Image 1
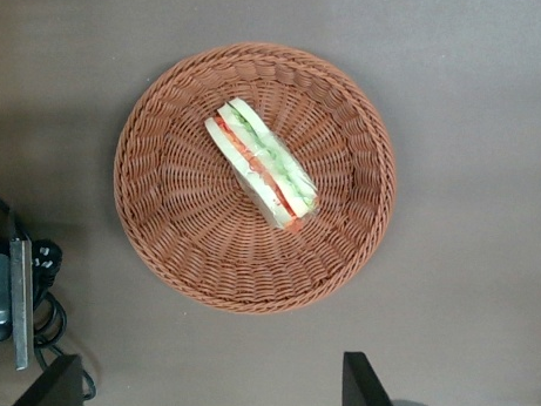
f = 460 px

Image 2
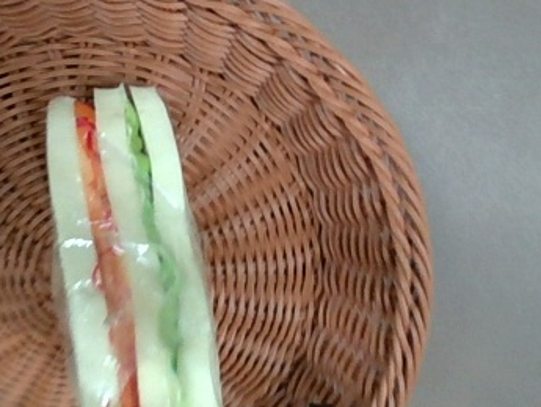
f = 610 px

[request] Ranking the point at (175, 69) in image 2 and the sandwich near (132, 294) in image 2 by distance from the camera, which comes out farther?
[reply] The point at (175, 69) in image 2.
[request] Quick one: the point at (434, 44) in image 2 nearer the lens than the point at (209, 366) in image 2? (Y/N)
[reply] N.
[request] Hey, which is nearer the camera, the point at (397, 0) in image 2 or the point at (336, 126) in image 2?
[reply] The point at (336, 126) in image 2, by the look of it.
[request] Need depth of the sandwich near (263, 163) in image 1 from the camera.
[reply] 16.6 inches or so.
